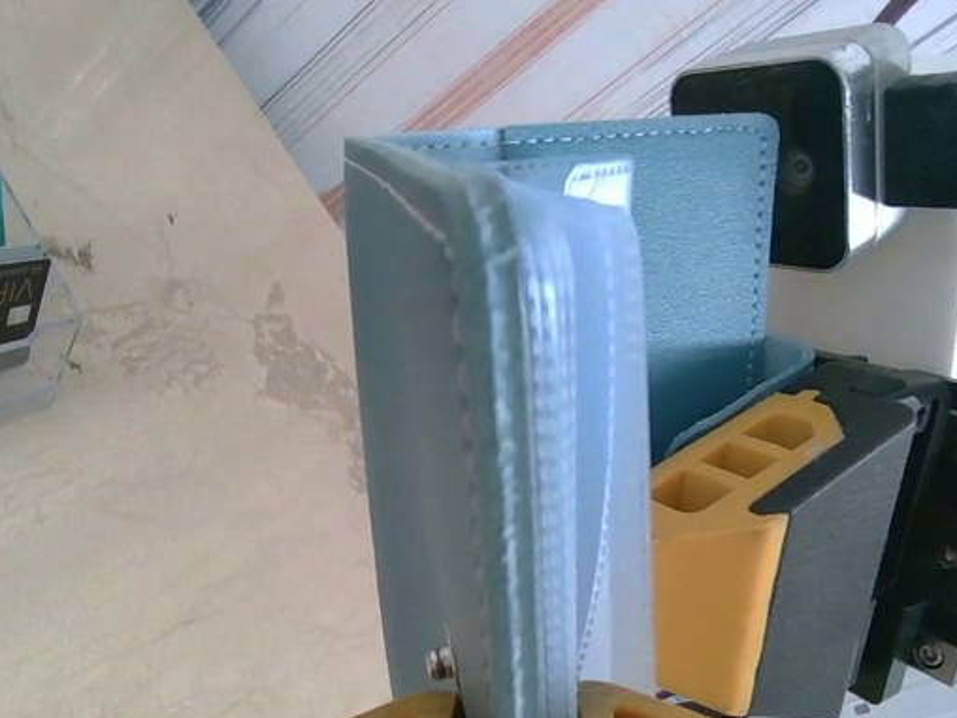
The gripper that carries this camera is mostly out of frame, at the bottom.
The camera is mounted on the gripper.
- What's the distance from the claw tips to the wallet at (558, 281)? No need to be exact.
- 6 centimetres away.
